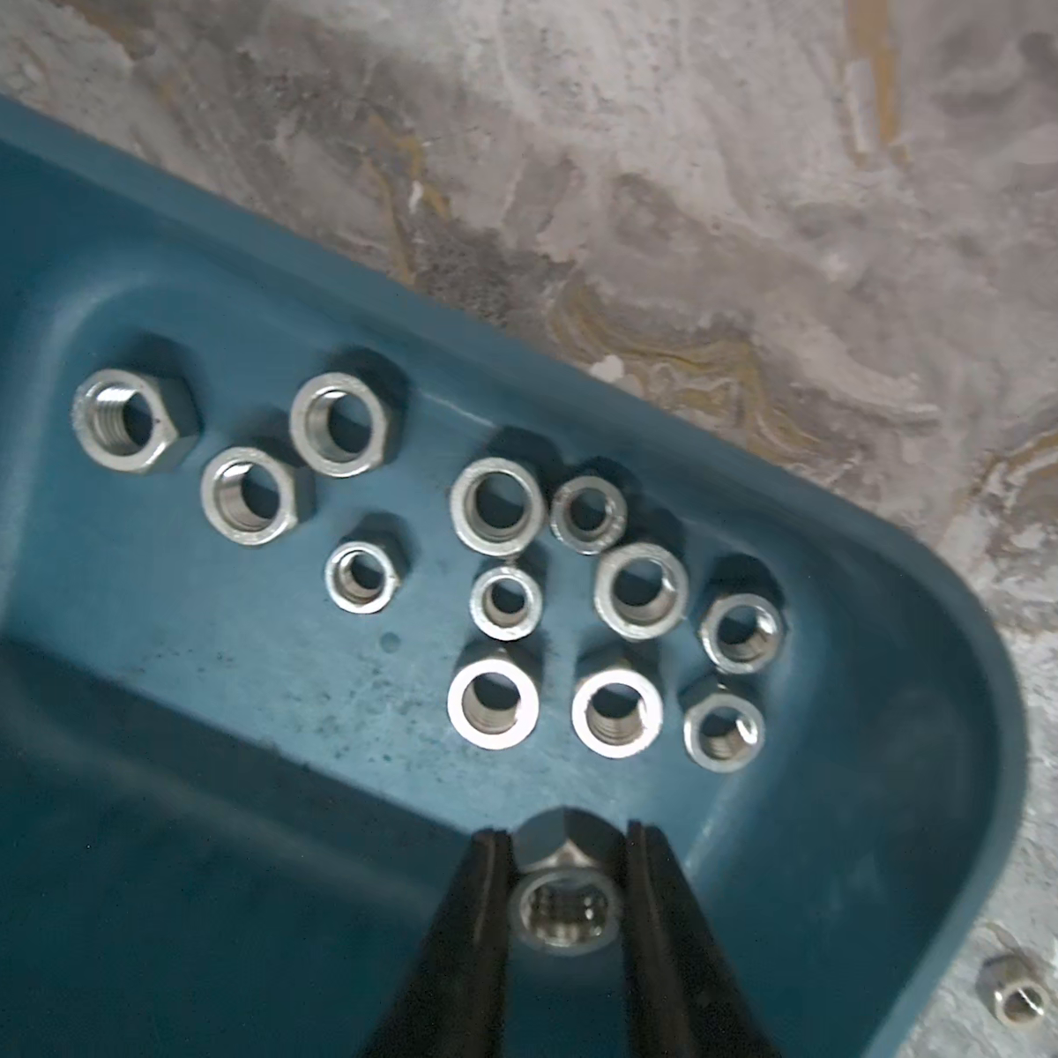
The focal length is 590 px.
[request] If I put my fingers on the right side of the small nut at (x=331, y=387), from the camera's view, are they between the small nut at (x=331, y=387) and the silver metal hex nut at (x=719, y=714)?
[reply] yes
[request] Pushing the silver metal hex nut at (x=719, y=714) rightward: does that bring it nearer the image centre?
[reply] no
[request] Going by the picture, should the shallow dark teal-blue plastic tub at (x=125, y=791) be shifted left or right to make it more off-centre?
[reply] left
